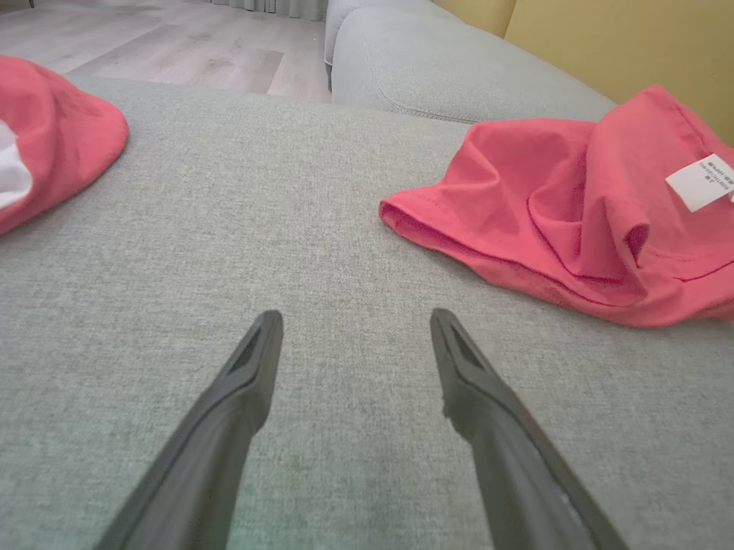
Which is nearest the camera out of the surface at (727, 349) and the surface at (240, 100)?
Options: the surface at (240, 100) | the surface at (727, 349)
the surface at (727, 349)
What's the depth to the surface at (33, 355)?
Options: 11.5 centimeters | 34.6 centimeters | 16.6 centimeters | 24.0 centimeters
11.5 centimeters
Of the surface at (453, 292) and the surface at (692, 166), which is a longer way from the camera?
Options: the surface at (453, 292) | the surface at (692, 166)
the surface at (692, 166)
